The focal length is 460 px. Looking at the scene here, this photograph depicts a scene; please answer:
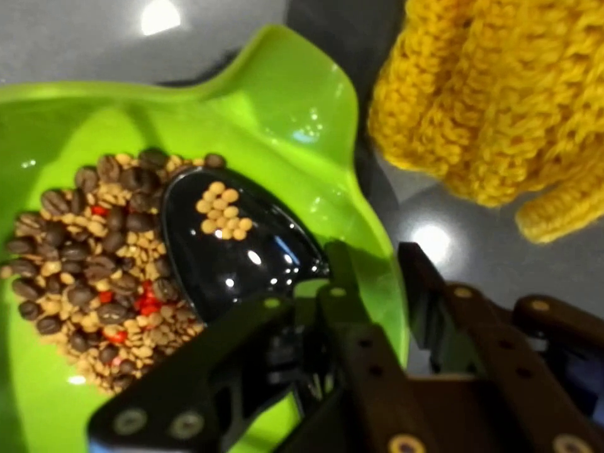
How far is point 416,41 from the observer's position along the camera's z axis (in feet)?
0.49

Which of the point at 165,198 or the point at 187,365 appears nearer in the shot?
the point at 187,365

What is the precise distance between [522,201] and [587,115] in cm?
7.1

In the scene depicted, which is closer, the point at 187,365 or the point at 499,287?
the point at 187,365

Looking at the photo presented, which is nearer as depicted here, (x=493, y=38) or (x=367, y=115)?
(x=493, y=38)

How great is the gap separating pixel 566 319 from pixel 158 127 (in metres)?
0.14

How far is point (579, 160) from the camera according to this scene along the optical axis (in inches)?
5.81

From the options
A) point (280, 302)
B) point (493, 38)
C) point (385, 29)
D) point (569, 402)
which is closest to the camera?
point (569, 402)

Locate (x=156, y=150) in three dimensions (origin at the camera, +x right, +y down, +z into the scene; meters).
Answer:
(-0.055, -0.029, 0.172)

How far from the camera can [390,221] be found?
20.8 cm

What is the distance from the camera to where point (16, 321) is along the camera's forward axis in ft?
0.66

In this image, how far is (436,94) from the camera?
15.9 cm

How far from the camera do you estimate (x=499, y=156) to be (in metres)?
0.15

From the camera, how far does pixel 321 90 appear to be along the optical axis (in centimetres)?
14.1

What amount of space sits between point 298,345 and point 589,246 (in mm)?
164

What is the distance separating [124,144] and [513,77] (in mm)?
131

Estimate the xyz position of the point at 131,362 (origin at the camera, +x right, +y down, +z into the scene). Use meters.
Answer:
(-0.076, 0.060, 0.203)

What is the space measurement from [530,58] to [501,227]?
0.322 ft

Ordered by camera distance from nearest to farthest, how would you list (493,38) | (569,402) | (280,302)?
(569,402), (280,302), (493,38)

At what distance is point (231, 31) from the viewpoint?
17.1 centimetres

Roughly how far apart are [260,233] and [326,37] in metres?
0.08

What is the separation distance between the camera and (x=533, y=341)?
0.12 m

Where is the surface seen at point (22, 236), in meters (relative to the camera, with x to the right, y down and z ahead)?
(-0.114, 0.004, 0.187)
